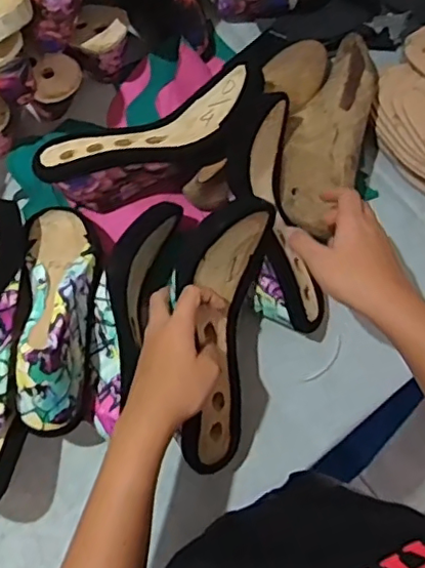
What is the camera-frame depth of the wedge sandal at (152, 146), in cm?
61.7
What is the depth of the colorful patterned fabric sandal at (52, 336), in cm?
54.9
